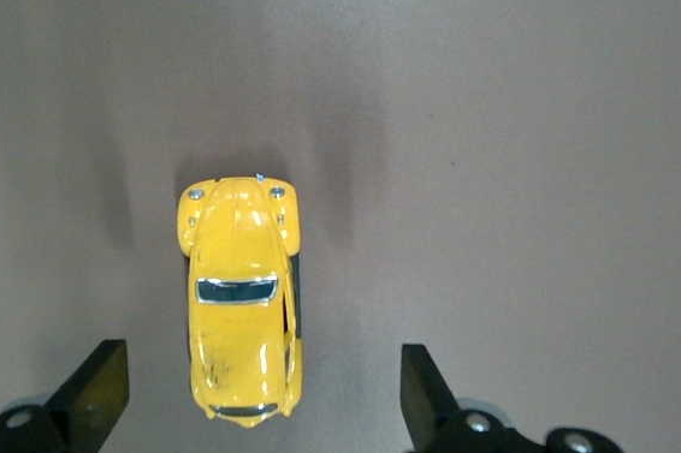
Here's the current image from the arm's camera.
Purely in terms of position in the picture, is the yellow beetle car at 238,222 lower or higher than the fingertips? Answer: Higher.
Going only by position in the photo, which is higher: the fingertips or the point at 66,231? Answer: The point at 66,231.
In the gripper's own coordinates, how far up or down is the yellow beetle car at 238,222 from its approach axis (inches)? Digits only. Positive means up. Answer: 1.7
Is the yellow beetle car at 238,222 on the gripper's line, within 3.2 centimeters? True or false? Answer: False.
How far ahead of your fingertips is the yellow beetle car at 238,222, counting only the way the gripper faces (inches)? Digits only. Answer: 0.5
